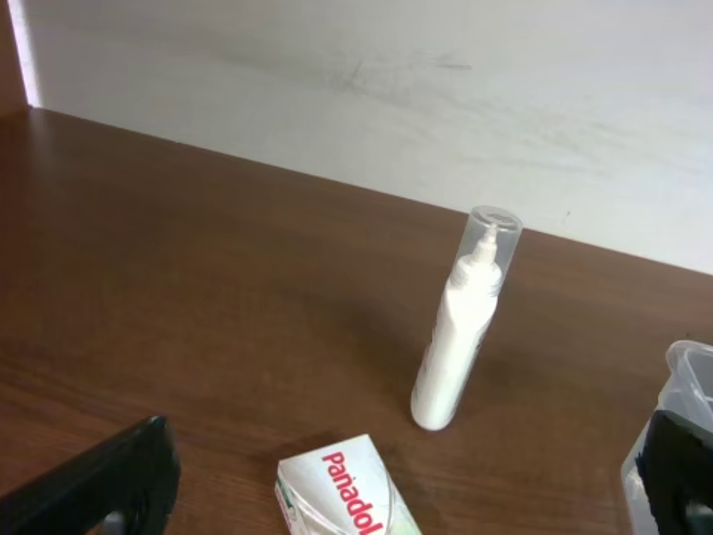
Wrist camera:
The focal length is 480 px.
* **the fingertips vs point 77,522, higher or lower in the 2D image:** higher
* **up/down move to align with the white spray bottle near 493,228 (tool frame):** down: 2.1 centimetres
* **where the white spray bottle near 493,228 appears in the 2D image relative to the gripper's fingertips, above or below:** above
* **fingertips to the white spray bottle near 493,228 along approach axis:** 16.9 centimetres
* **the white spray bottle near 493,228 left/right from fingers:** right: 4.2 centimetres
